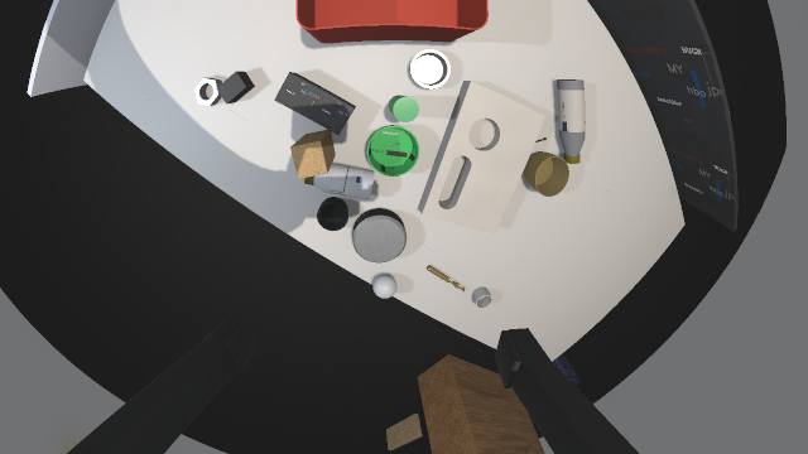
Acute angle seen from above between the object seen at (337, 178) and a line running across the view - 15°
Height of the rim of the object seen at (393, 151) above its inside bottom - 31mm
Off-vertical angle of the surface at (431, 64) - 89°
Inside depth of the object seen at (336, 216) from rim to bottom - 23mm
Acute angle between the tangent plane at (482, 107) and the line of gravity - 90°
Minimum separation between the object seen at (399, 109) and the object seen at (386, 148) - 11mm
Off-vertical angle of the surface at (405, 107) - 90°
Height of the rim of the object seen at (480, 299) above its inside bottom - 24mm
